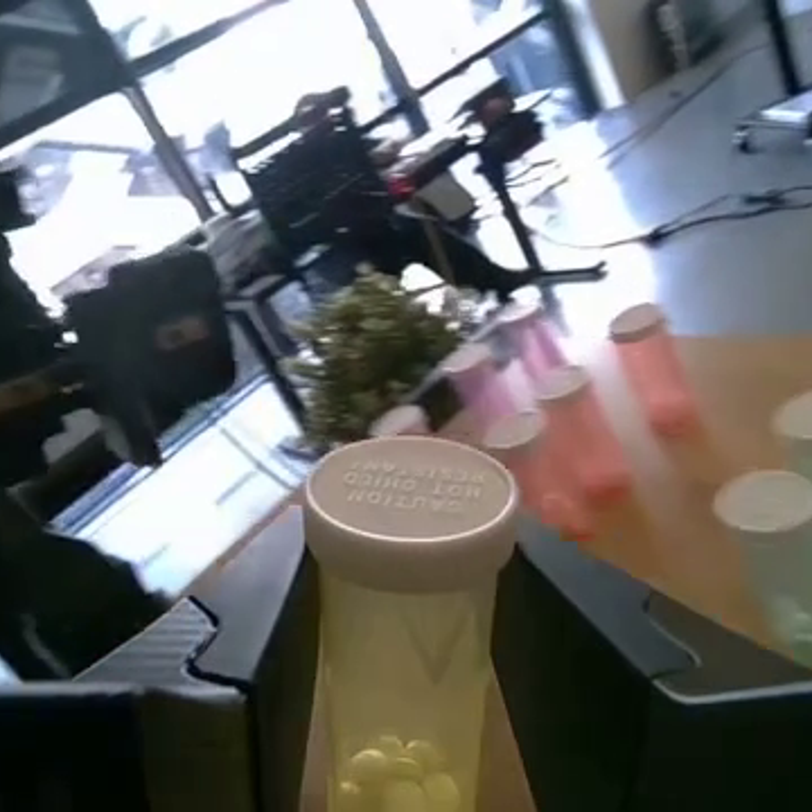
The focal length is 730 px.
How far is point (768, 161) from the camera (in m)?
3.107
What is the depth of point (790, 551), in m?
0.205
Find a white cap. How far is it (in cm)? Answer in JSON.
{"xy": [411, 499], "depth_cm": 8.6}
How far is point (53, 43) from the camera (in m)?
3.365
